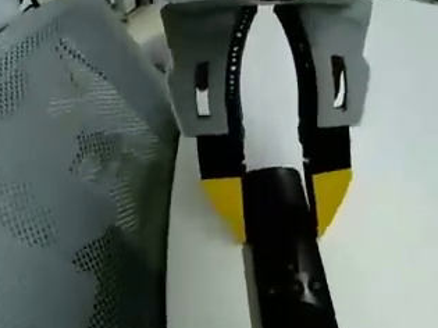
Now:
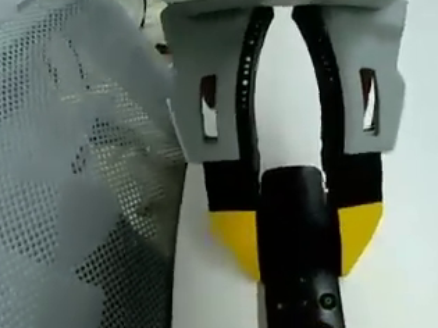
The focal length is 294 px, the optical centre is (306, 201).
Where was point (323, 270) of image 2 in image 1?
[303, 242]
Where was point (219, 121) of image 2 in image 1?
[210, 102]
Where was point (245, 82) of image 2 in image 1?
[233, 68]
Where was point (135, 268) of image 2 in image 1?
[129, 261]
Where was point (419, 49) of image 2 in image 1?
[387, 54]
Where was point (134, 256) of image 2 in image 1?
[127, 249]
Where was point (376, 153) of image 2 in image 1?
[345, 126]
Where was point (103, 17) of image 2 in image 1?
[98, 26]
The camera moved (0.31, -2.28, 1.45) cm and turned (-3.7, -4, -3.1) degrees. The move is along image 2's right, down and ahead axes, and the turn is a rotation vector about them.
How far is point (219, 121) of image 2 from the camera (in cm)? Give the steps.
Match in image 1: (210, 102)
Lens distortion: too large to triangulate
Depth ≈ 12.0 cm
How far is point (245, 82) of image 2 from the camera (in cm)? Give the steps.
Match in image 1: (233, 68)
Lens distortion: too large to triangulate
Depth ≈ 11.6 cm
